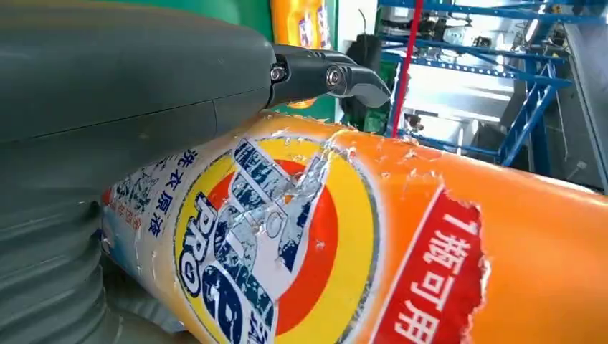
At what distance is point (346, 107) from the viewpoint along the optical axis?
1.34m
